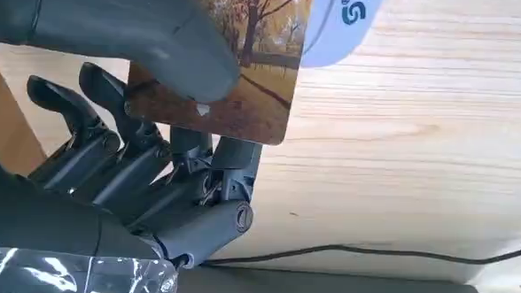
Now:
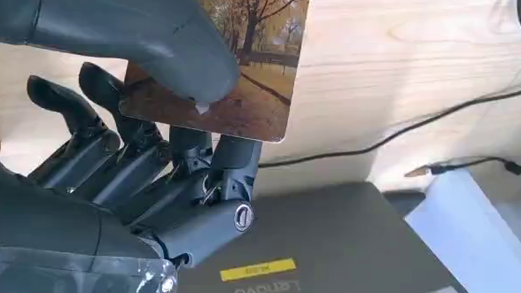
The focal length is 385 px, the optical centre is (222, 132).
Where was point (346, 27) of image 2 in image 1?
[494, 131]
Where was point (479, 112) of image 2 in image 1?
out of view
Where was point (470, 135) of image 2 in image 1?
out of view
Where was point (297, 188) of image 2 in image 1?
[376, 275]
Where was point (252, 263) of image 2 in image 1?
out of view
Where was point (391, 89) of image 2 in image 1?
out of view
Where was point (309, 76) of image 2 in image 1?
[426, 175]
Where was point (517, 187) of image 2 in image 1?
out of view
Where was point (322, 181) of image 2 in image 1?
[409, 274]
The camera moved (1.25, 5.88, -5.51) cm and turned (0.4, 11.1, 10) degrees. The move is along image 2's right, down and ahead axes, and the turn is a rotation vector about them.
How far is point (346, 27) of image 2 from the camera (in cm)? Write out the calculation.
In image 1: (494, 131)
Lens distortion: small
With the camera's turn undone = (494, 131) rotated by (-0.4, -11.1, -10) degrees = (391, 97)
Shift in y = 97 - 27 = 70 px
Pixels from centre = 97 - 132 = -35 px
Depth = (focal length × move down - pixels from centre × move ahead) / shift = (385 × 5.88 - (-35) × (-5.51)) / 70 = (2263.8 - 192.85) / 70 = 2070.95 / 70 = 29.6 cm
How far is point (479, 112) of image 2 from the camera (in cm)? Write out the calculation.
In image 1: out of view, so can't triangulate
Depth ≈ 43.5 cm
